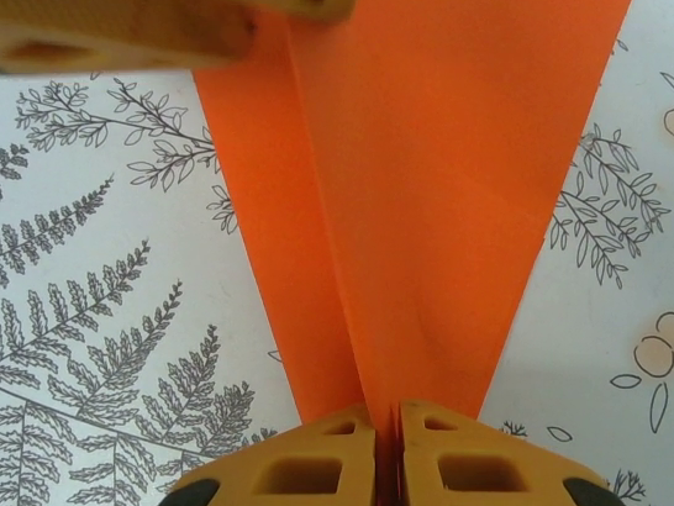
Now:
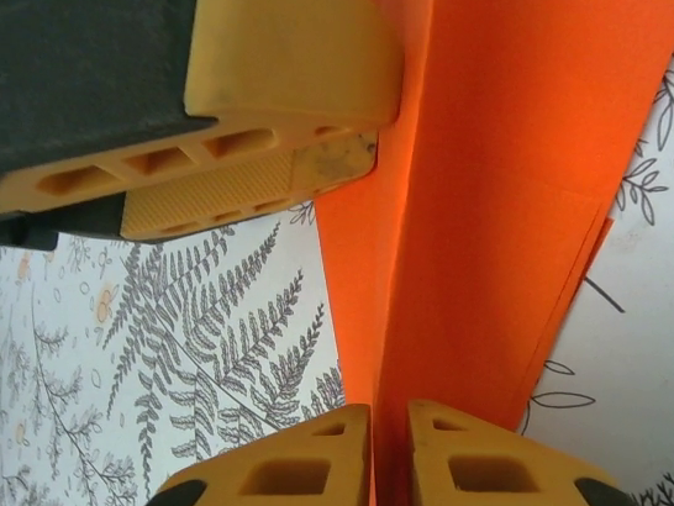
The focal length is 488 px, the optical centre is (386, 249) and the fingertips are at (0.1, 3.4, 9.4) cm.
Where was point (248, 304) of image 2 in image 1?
[49, 273]
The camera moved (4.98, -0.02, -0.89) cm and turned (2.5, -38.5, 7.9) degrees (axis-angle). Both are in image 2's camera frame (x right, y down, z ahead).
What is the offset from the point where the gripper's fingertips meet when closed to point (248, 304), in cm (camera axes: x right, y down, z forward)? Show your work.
In image 1: (49, 273)
Lens distortion: small
Corrected for the turn = (49, 273) rotated by (-2.5, 38.5, -7.9) degrees = (424, 307)
Disparity in x = 424 - 248 = 176 px
Pixels from centre = 424 - 386 = 38 px
Depth = (focal length * move right - pixels from centre * move ahead) / disparity = (488 * 4.98 - 38 * (-0.89)) / 176 = (2430.24 - (-33.82)) / 176 = 2464.06 / 176 = 14.0 cm
Right of the camera = (x - centre x) * depth / focal length = (248 - 386) * 14.0 / 488 = -4.0 cm
Down from the camera = (y - centre y) * depth / focal length = (304 - 249) * 14.0 / 488 = 1.6 cm
Offset = (right, down, depth) - fingertips = (-4.0, 1.6, 14.0) - (0.1, 3.4, 9.4) = (-4.1, -1.8, 4.6) cm
Between the fingers? no
